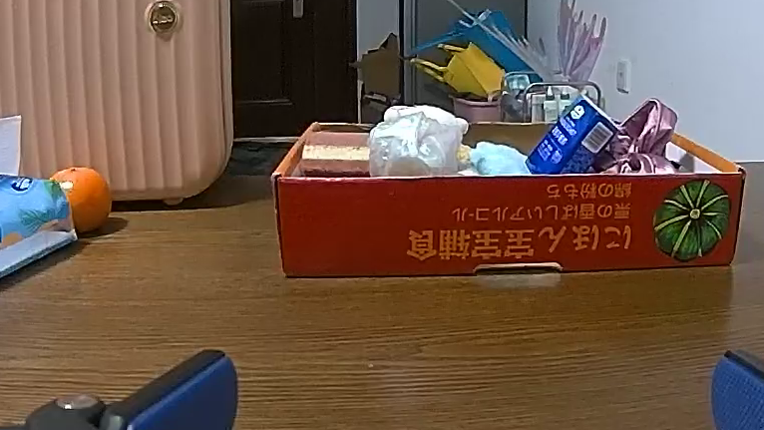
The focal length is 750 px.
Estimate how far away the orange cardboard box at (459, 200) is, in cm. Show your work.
Real size ≈ 32.8 cm
Edge pixels: (275, 200), (742, 200)
Apparent size = 742 - 275 = 467 px
Distance from the camera = focal length × real size / apparent size = 750 × 32.8 / 467 = 52.7 cm
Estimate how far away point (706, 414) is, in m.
0.331
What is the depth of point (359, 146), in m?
0.554
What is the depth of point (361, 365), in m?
0.382
